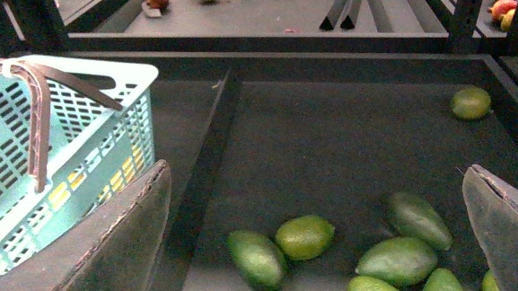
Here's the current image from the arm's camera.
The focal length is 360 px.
[request] I want to know how far the lemon @ 303,237 is from the camera.
A) 166.6 in
B) 19.3 in
C) 81.3 in
D) 39.6 in
[reply] B
[request] what's the side-to-side gap from the fingers to the basket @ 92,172
A) 10.0 in left
B) 10.0 in right
[reply] A
[request] For alignment with the lemon @ 303,237, how much vertical motion in the tool frame does the gripper need?
A) 13.6 in up
B) 13.6 in down
[reply] B
[request] Would the basket remain out ahead of the end effector after it moves 6 in forward?
A) Yes
B) No
[reply] A
